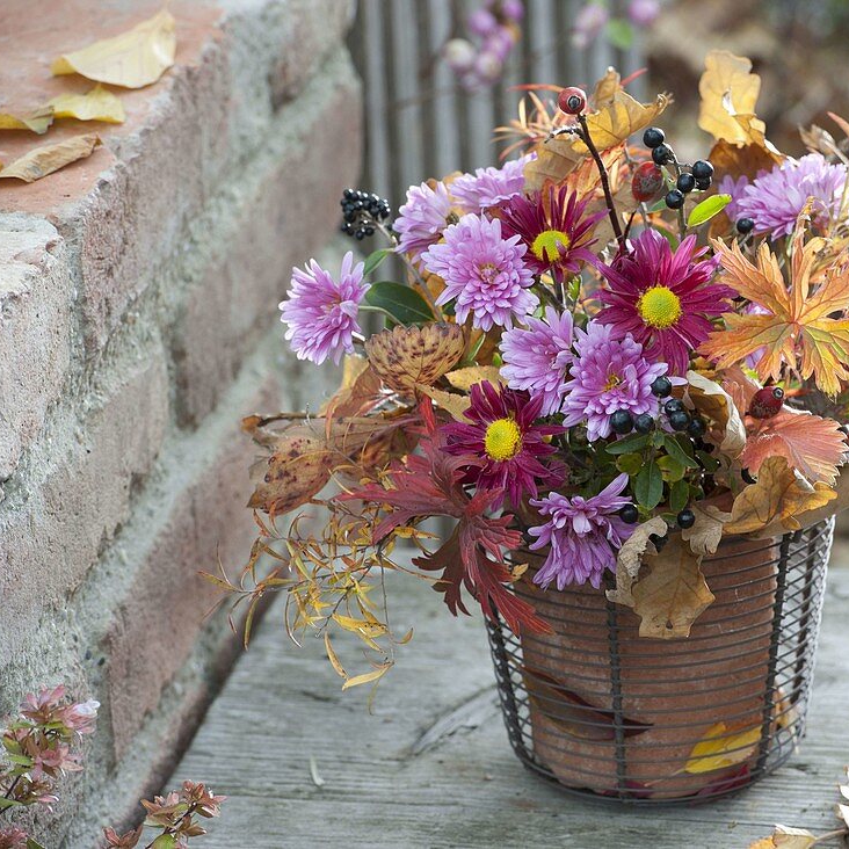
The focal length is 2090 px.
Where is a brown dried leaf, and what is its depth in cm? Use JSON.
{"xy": [125, 55], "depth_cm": 95.1}
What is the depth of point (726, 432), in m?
0.773
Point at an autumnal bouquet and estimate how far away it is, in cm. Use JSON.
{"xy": [617, 357], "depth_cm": 77.4}
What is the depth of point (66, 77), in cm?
94.7
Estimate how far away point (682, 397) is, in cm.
78.7
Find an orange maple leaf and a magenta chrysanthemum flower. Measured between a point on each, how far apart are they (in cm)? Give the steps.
Orange maple leaf: at (805, 317), depth ≈ 77.6 cm
Magenta chrysanthemum flower: at (664, 296), depth ≈ 77.1 cm
Offset in the image plane ≈ 5.3 cm
Depth offset = 77.6 − 77.1 = 0.5 cm
Straight-line distance = √(offset in the image plane² + depth offset²) = √(5.3² + 0.5²) = 5.3 cm
